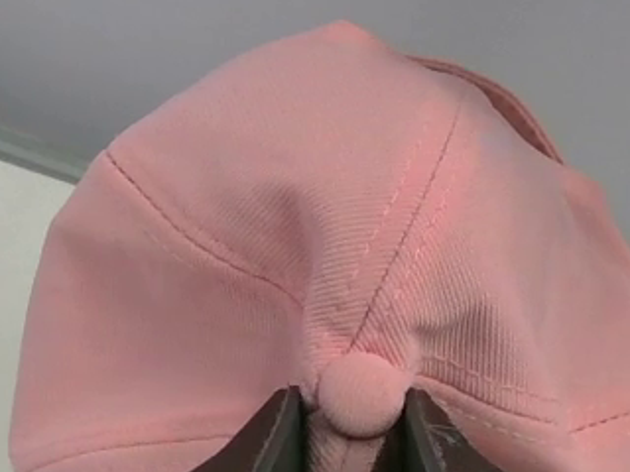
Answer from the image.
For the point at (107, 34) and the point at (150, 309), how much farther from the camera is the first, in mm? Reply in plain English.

Depth-wise, the point at (107, 34) exceeds the point at (150, 309) by 362 millimeters.

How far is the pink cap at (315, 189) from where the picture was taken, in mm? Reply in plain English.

In camera coordinates, the pink cap at (315, 189) has a depth of 151 millimeters.

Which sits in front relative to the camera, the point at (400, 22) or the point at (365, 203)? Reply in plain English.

For the point at (400, 22) versus the point at (365, 203), closer to the camera is the point at (365, 203).

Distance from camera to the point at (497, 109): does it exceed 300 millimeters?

Nope.

